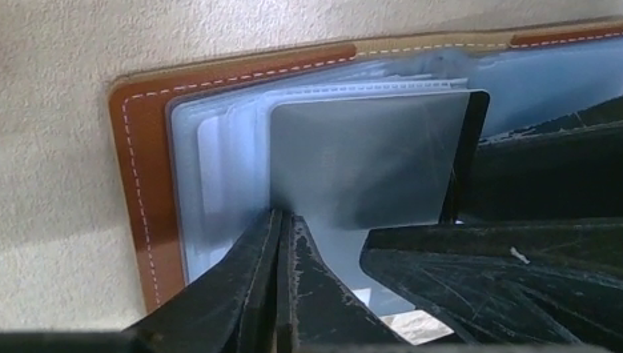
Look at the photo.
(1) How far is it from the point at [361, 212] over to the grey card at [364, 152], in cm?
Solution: I get 2.0 centimetres.
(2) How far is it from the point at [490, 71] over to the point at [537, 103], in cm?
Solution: I get 2.4 centimetres.
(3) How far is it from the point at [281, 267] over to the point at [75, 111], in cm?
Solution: I get 5.5 centimetres.
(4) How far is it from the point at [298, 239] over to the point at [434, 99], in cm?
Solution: I get 5.4 centimetres.
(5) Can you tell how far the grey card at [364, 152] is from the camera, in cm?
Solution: That's 14.9 centimetres.
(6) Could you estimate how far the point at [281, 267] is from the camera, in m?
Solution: It's about 0.107 metres away.
